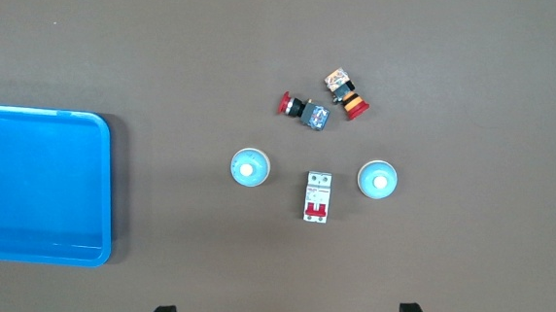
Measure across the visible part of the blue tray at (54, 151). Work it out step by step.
Physical size ~ 26.0 cm
Edges: (55, 110), (55, 263)
Size in the image = 263 - 110 = 153 px
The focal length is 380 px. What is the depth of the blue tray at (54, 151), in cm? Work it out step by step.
Depth = focal length * physical size / size in the image = 380 * 26.0 / 153 = 64.6 cm
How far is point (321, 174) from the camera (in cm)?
59.1
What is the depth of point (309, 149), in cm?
62.4
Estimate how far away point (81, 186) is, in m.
0.644
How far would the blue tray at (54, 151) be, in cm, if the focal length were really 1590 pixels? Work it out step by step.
Depth = focal length * physical size / size in the image = 1590 * 26.0 / 153 = 270.2 cm
